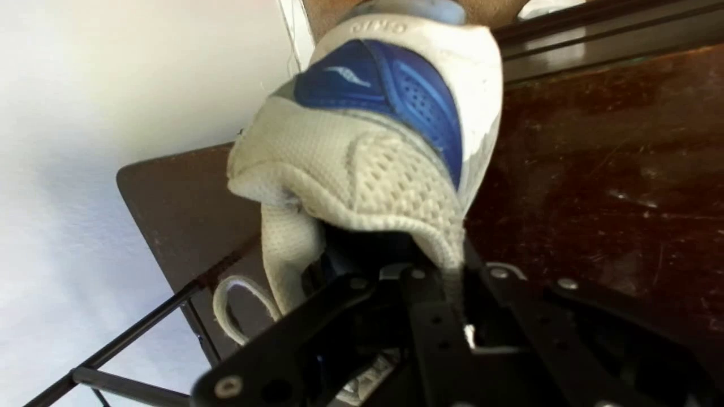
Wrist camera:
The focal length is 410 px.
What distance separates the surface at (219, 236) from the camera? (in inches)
The depth is 17.8 inches.
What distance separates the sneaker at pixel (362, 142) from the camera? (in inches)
The depth is 4.3 inches.
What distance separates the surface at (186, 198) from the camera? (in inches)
The depth is 17.5 inches.
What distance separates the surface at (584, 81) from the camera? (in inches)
The depth is 8.9 inches.
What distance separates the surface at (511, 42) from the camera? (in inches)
The depth is 33.0 inches.
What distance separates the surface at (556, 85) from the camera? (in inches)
The depth is 9.2 inches.
